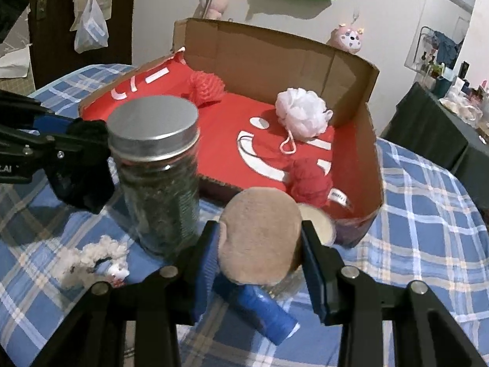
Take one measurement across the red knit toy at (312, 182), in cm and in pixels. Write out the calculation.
Physical size: about 5.0 cm
Opposite edges: (288, 176), (331, 187)
Size in pixels = sqrt((331 - 288)^2 + (187 - 176)^2) = 44 px
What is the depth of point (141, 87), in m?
0.339
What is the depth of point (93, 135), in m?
0.156
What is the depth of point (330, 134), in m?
0.399
